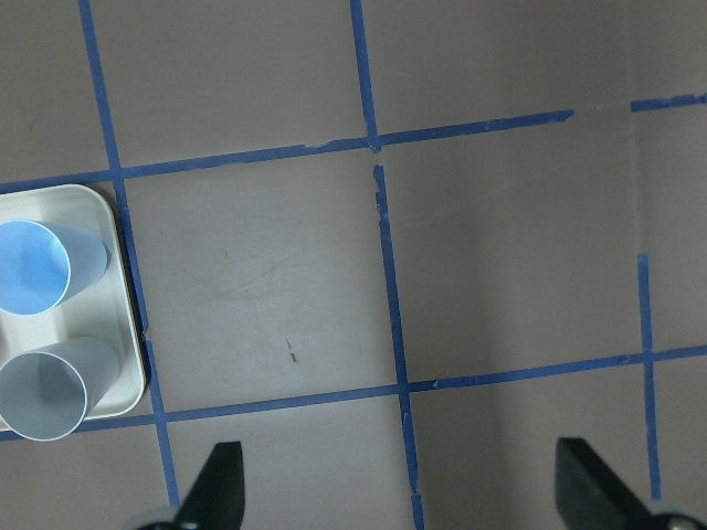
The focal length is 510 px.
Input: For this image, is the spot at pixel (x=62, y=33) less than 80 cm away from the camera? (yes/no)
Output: yes
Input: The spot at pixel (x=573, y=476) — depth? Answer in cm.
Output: 13.3 cm
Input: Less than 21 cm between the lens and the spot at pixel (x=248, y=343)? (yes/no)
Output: no
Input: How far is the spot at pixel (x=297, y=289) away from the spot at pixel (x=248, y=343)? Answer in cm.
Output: 7.2 cm
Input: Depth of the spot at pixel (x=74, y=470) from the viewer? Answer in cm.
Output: 51.0 cm
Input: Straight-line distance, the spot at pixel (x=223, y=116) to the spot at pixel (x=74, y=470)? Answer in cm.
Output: 38.0 cm
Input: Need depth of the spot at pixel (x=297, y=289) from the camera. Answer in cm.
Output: 48.9 cm
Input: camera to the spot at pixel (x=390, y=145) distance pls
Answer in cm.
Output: 47.2 cm
